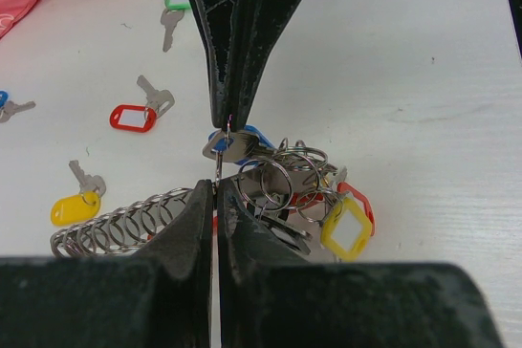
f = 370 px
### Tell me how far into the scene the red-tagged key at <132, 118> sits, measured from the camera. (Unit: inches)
12.2 inches

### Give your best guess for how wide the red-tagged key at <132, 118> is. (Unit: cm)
2.2 centimetres

